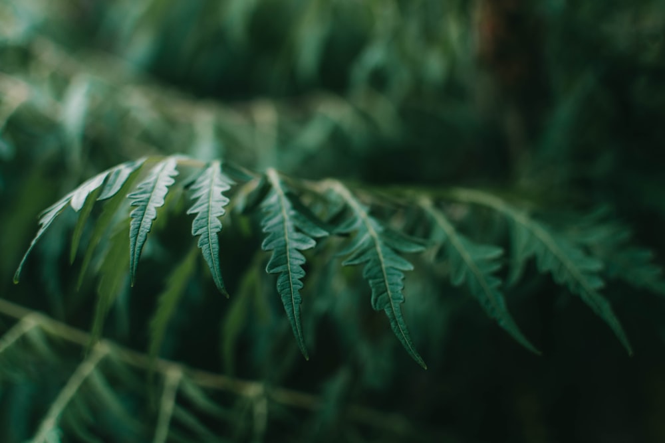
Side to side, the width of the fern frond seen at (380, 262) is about 0.03 m.
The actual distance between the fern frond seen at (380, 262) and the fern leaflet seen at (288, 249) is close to 0.04 m.
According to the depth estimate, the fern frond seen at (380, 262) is 0.30 m from the camera.
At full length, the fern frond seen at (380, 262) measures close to 0.08 m.
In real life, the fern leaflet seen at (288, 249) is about 0.07 m long.
